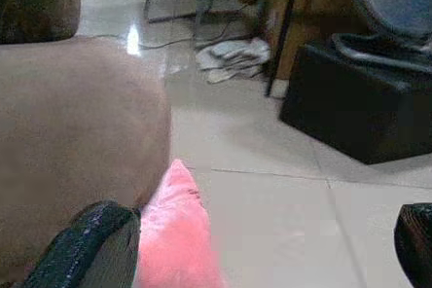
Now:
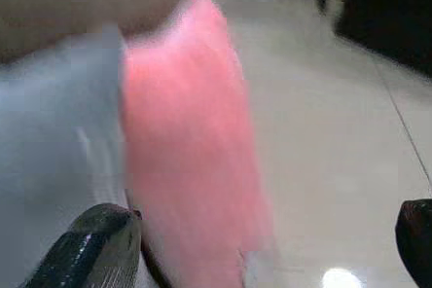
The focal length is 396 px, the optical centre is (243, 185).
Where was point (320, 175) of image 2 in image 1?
[268, 256]
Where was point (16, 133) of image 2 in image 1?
out of view
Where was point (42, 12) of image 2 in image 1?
hidden
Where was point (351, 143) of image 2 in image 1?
[292, 224]
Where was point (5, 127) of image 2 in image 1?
out of view
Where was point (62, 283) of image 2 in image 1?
on the gripper
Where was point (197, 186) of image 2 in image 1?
out of view
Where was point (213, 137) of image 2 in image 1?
[192, 276]
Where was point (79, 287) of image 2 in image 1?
on the gripper
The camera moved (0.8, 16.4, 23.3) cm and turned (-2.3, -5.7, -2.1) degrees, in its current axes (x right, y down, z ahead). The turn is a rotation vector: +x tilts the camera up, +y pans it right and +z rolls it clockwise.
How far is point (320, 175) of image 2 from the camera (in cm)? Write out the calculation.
Match in image 1: (268, 256)
Lens distortion: small
Without the rotation = (268, 256) rotated by (2.3, 5.7, 2.1) degrees = (305, 242)
Shift in y = 242 - 175 = 67 px
Pixels from centre = 242 - 185 = 57 px
Depth = (focal length * move down - pixels from centre * move ahead) / shift = (396 * 16.4 - 57 * 23.3) / 67 = (6494.4 - 1328.1) / 67 = 5166.3 / 67 = 77.1 cm
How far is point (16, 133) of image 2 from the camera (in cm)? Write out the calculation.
Match in image 1: out of view, so can't triangulate
Depth by eye: about 23.6 cm
